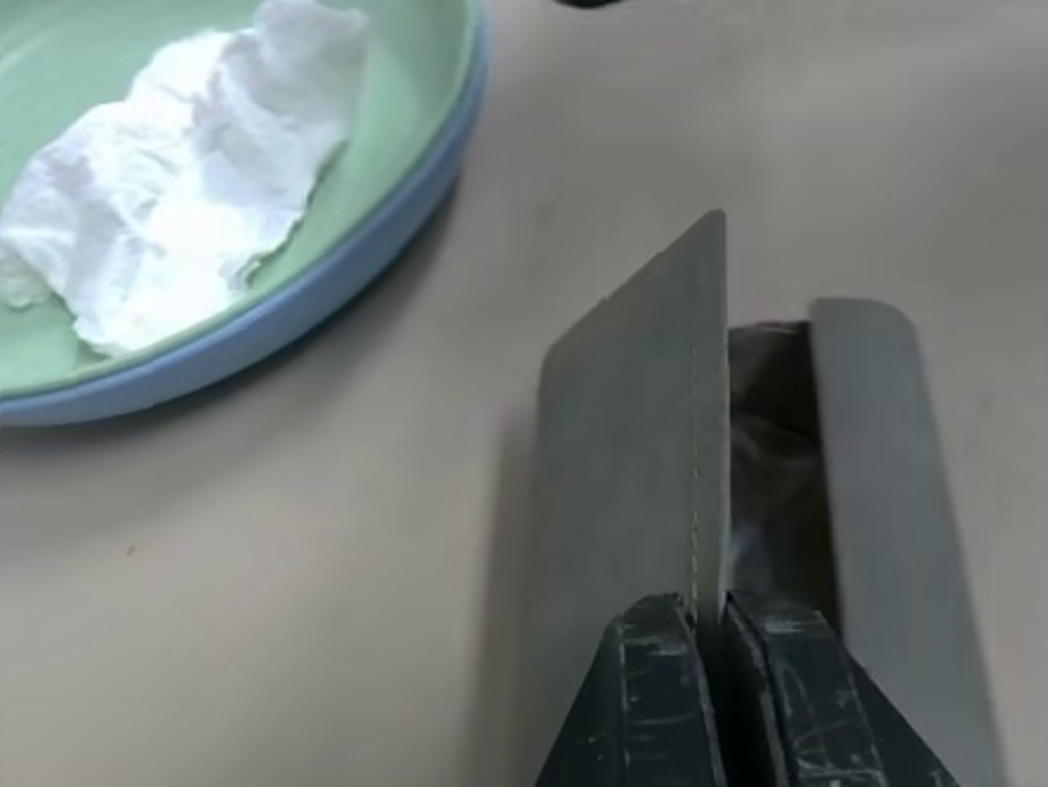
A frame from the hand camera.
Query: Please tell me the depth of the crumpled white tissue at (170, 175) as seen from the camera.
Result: About 229 mm.
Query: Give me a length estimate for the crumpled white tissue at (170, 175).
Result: About 99 mm.
